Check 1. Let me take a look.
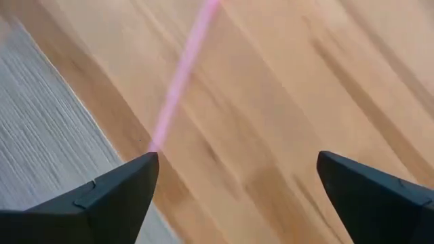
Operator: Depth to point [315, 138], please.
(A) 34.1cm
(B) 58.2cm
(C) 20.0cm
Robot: C
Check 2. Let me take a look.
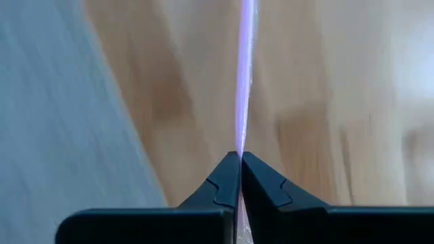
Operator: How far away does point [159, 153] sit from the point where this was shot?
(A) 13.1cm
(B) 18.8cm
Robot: A
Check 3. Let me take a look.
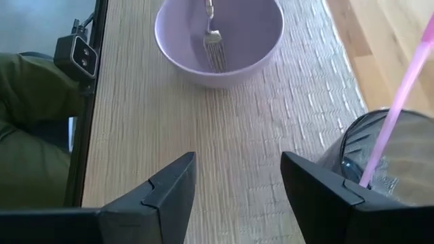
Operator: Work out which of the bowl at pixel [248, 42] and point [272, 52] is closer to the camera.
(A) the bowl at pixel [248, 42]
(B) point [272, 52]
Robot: B
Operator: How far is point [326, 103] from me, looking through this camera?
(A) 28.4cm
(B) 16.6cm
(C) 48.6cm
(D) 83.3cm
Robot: A
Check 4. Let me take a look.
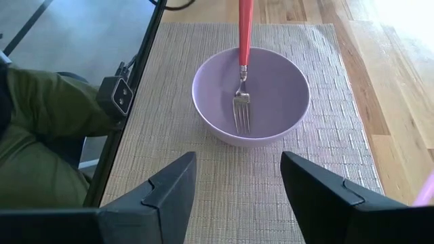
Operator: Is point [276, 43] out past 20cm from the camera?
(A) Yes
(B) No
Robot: A
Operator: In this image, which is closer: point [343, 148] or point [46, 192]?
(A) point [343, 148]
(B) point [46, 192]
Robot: A
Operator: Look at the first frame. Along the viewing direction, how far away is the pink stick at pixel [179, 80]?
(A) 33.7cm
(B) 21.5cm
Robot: B
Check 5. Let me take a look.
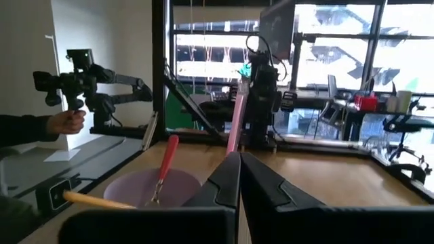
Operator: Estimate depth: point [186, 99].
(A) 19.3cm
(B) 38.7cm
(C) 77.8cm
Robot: C
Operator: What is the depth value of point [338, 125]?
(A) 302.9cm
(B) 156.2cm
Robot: A
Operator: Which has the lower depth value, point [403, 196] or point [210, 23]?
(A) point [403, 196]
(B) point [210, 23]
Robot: A
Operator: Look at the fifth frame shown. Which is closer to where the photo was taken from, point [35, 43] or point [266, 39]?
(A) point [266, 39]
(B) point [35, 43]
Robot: A
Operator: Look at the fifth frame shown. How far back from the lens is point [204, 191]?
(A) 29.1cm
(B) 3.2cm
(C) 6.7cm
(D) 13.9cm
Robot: C
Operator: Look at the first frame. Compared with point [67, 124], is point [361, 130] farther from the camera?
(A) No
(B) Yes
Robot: A
